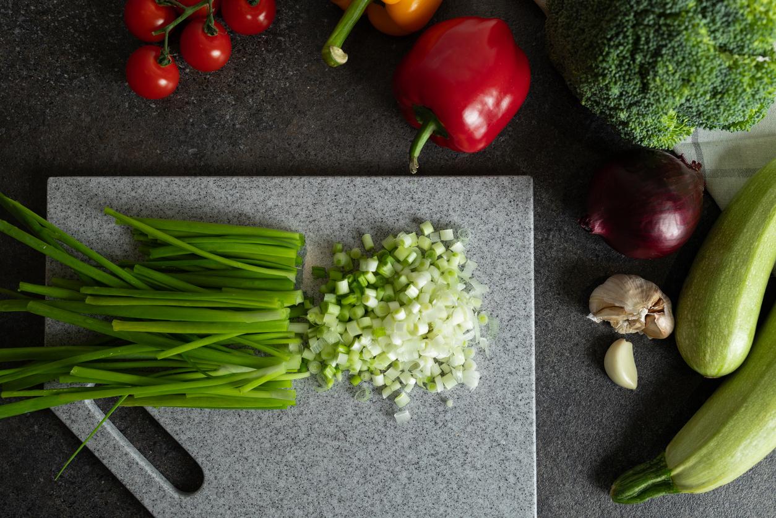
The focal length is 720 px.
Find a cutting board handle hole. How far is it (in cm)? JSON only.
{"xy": [156, 446], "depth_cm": 49.2}
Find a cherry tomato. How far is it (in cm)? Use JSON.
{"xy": [150, 73], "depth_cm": 46.6}
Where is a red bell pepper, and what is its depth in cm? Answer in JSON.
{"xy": [461, 85], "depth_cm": 44.0}
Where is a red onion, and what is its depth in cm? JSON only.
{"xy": [645, 204], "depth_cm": 44.6}
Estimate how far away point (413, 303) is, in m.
0.450
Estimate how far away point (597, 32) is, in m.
0.407
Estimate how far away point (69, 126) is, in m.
0.498
